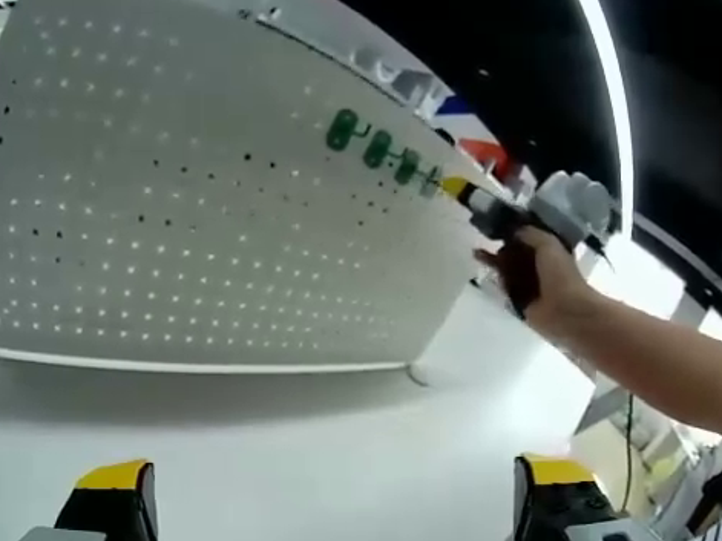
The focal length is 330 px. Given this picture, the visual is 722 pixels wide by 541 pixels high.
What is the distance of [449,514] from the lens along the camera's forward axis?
1.022ft

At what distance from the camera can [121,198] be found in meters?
0.217

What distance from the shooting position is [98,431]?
201mm

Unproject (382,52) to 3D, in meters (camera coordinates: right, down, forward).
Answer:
(0.260, -2.165, 2.707)

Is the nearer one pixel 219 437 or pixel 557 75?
pixel 219 437

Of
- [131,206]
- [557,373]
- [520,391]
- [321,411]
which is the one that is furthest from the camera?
[557,373]

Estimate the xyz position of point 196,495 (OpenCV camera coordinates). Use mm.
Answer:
(-141, 194, 207)

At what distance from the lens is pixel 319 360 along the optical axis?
466 mm

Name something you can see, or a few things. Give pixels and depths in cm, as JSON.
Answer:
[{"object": "white table", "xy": [296, 472], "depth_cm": 28.6}, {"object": "white pegboard", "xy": [189, 196], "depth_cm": 25.5}]

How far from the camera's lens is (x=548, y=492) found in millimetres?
70

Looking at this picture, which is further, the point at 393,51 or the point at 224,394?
the point at 393,51

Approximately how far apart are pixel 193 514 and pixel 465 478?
368 millimetres

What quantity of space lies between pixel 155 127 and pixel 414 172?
0.288 m

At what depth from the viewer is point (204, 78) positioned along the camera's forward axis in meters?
0.211

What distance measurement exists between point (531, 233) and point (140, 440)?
424 mm

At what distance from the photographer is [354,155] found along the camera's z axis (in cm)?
32.9

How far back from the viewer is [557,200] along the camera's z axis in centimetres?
27.5

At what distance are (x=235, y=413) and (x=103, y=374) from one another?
0.529 feet
